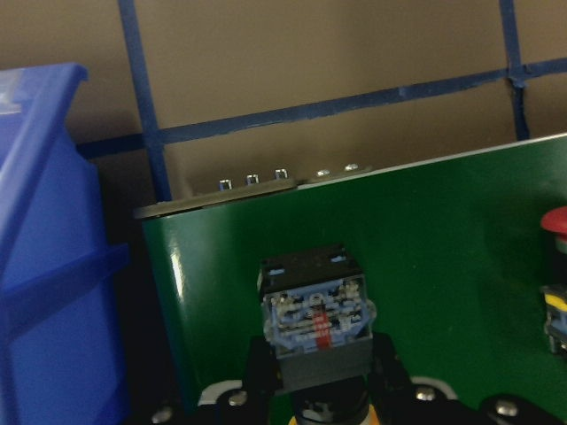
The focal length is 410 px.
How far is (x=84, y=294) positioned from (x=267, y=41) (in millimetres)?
181

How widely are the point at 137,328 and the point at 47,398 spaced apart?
0.102 meters

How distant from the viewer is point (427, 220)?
0.200 meters

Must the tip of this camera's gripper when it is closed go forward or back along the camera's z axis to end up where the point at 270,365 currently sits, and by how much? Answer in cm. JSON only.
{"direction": "back", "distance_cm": 2.1}

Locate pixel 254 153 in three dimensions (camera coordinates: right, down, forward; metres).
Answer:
(-0.020, -0.039, 0.262)

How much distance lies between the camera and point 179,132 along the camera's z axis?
10.19 inches

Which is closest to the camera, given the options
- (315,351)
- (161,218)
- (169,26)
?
(315,351)

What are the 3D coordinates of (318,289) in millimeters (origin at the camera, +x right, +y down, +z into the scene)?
(12, 28, 152)

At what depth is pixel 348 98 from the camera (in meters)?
0.263

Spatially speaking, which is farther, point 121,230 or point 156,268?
point 121,230

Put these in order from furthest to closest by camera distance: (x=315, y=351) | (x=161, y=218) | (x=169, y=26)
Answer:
(x=169, y=26), (x=161, y=218), (x=315, y=351)

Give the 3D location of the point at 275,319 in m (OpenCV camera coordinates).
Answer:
(-0.004, 0.038, 0.150)

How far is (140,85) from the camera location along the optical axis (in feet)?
0.841

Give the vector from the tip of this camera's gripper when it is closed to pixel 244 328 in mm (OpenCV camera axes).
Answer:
(-32, -3, 37)

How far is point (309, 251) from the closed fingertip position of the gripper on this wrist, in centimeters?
4.4

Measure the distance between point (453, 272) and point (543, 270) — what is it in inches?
1.82

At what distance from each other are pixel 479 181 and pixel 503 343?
0.269 ft

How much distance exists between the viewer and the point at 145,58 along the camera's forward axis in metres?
0.255

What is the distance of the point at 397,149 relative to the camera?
26.6 centimetres

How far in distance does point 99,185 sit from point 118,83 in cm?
6.4

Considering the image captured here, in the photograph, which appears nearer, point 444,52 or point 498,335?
point 498,335

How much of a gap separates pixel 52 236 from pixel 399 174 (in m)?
0.162

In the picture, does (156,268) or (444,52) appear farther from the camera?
(444,52)

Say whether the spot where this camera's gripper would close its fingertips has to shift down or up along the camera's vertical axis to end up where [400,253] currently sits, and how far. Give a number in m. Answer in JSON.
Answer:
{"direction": "up", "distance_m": 0.038}

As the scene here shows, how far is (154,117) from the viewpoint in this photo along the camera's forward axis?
25.7 cm

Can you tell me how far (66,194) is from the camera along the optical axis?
0.201m

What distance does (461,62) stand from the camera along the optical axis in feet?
0.875
